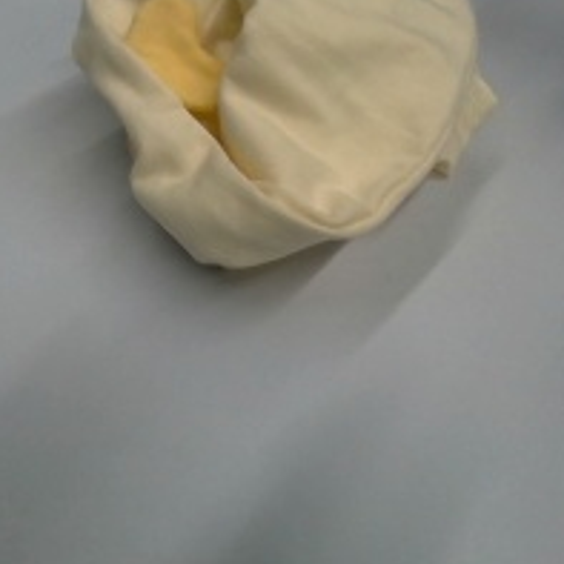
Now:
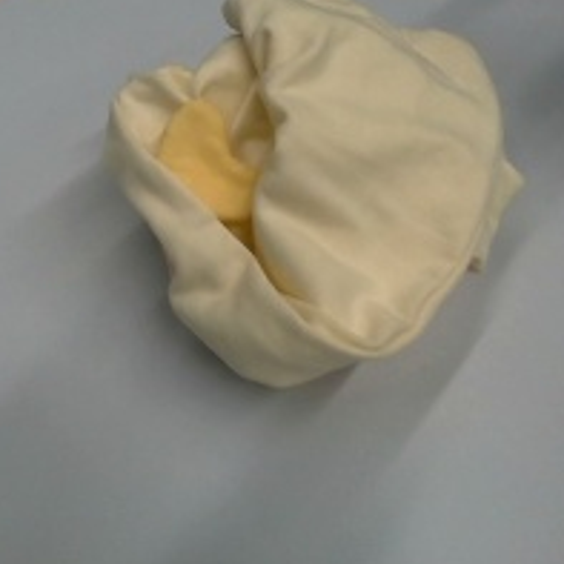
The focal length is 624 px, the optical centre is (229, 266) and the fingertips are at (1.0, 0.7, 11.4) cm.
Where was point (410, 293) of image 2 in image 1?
[374, 183]
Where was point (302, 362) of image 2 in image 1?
[259, 237]
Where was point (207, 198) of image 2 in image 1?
[174, 85]
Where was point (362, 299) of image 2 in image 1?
[324, 186]
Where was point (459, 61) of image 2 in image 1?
out of view
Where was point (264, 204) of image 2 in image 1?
[230, 89]
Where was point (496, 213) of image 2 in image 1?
[467, 126]
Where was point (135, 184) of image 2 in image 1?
[103, 69]
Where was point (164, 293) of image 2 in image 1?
[127, 180]
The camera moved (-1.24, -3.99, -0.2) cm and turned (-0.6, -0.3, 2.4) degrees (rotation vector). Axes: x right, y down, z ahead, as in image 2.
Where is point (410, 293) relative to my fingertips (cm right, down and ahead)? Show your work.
Match in image 1: (374, 183)
Lens distortion: small
Without the rotation = (374, 183) rotated by (0.6, 0.3, -2.4) degrees = (374, 170)
Shift in y = 170 - 293 = -123 px
Pixels from centre = 170 - 266 = -96 px
Depth = (focal length * move down - pixels from centre * move ahead) / shift = (624 * (-3.99) - (-96) * (-0.2)) / (-123) = (-2489.76 - 19.2) / (-123) = -2508.96 / (-123) = 20.4 cm
Right of the camera = (x - centre x) * depth / focal length = (410 - 229) * 20.4 / 624 = 5.9 cm
Down from the camera = (y - centre y) * depth / focal length = (293 - 266) * 20.4 / 624 = 0.9 cm
From the fingertips = (right, down, depth) - fingertips = (5.9, 0.9, 20.4) - (1.0, 0.7, 11.4) = (4.9, 0.2, 9.0) cm
Would the fingertips close on that exact spot? no
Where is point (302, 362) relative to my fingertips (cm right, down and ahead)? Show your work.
Match in image 1: (259, 237)
Lens distortion: small
Without the rotation = (259, 237) rotated by (0.6, 0.3, -2.4) degrees = (261, 229)
Shift in y = 229 - 362 = -133 px
Pixels from centre = 229 - 266 = -37 px
Depth = (focal length * move down - pixels from centre * move ahead) / shift = (624 * (-3.99) - (-37) * (-0.2)) / (-133) = (-2489.76 - 7.4) / (-133) = -2497.16 / (-133) = 18.8 cm
Right of the camera = (x - centre x) * depth / focal length = (302 - 229) * 18.8 / 624 = 2.2 cm
Down from the camera = (y - centre y) * depth / focal length = (362 - 266) * 18.8 / 624 = 2.9 cm
From the fingertips = (right, down, depth) - fingertips = (2.2, 2.9, 18.8) - (1.0, 0.7, 11.4) = (1.2, 2.2, 7.4) cm
Would the fingertips close on that exact spot? no
